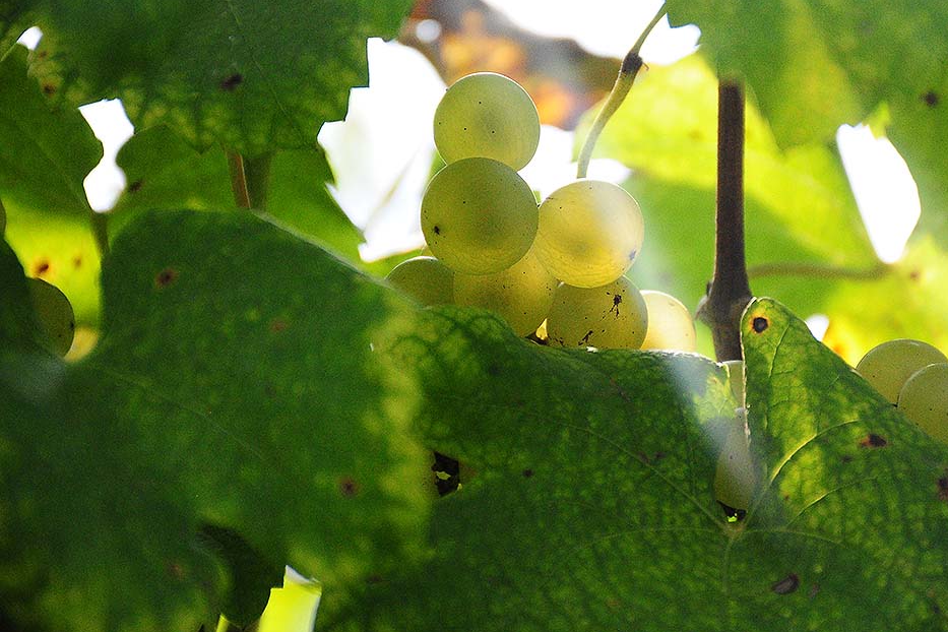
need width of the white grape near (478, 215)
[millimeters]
About 15mm across.
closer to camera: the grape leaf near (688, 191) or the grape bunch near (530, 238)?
Going with the grape bunch.
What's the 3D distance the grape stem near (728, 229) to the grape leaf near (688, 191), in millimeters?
roughly 80mm
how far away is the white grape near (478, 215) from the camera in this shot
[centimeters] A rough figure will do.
It's about 20cm away.
